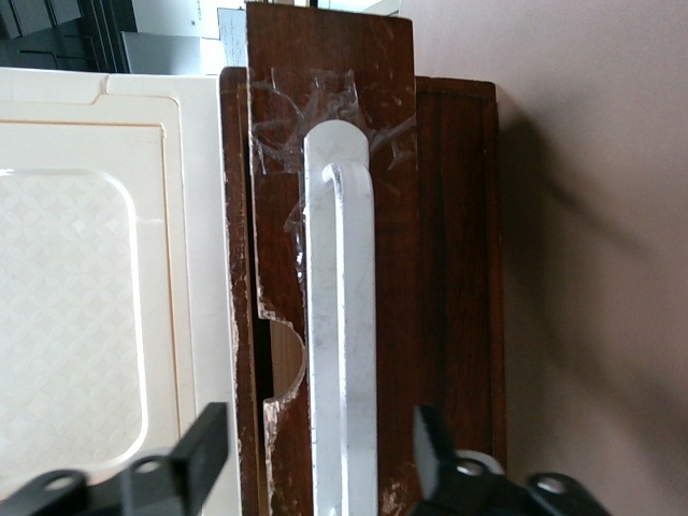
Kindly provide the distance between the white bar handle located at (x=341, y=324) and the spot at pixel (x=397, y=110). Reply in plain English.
Somewhere around 10.2 cm.
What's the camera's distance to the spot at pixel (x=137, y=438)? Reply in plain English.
29.1 cm, roughly.
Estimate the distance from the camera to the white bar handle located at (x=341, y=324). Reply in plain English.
Looks like 15.8 cm.
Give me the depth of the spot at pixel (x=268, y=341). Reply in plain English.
Estimated at 29.4 cm.
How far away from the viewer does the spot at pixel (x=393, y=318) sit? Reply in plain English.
21.1 cm or so.
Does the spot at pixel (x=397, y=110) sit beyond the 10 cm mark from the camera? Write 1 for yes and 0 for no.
1
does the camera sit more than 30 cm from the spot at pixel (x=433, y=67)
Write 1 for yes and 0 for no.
1
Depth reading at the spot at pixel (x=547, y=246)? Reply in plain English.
28.0 cm.
